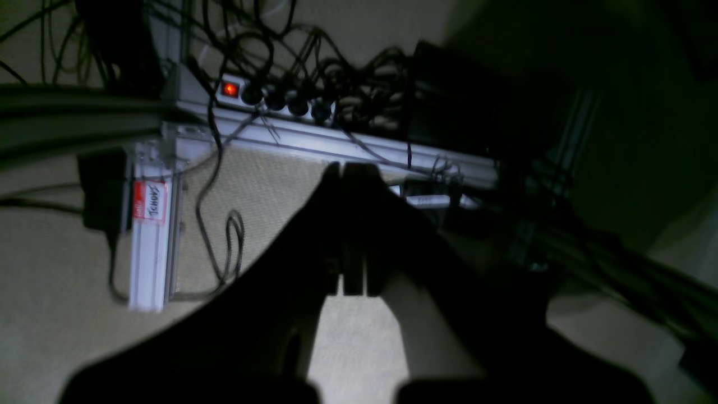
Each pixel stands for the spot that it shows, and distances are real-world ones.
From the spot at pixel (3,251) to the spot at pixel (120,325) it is 138 mm.
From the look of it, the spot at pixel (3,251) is 313 mm from the camera.
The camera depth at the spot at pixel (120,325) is 352 mm.
